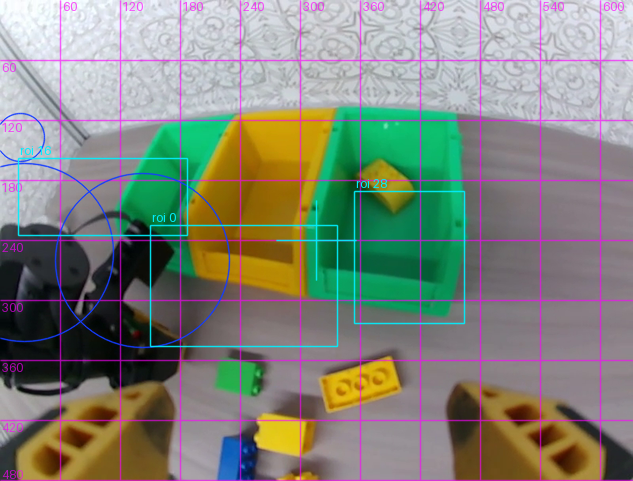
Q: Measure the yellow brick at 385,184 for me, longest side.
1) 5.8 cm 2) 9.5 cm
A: 1
